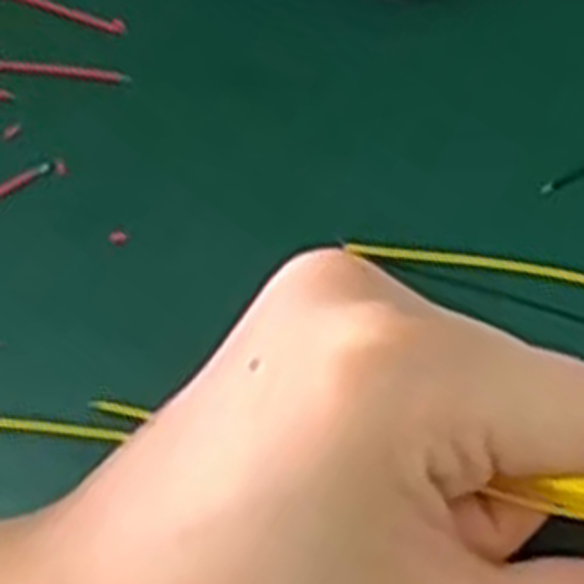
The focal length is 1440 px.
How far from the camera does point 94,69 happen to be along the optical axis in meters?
0.339

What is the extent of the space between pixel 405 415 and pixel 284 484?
0.064 feet

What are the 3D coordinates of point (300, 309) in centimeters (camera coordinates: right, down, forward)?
(0.1, 0.3, 21.5)

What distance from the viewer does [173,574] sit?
213 mm

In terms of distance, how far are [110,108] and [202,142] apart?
0.024 metres

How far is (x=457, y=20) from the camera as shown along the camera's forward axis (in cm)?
33.5

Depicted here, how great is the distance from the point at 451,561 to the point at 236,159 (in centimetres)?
13.5

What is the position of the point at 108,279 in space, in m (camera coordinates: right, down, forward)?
(-0.039, -0.003, 0.311)

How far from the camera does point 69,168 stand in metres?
0.325

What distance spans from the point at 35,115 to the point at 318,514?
0.160m

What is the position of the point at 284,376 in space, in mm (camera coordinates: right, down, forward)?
(-1, 12, 211)

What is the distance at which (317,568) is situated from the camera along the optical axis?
0.208 meters

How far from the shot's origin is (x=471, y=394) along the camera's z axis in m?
0.205

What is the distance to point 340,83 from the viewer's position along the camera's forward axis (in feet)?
1.086

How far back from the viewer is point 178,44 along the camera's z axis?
0.342m

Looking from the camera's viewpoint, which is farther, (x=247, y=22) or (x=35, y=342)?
(x=247, y=22)

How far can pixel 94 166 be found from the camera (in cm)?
32.4

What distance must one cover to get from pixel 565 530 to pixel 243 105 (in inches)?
5.40
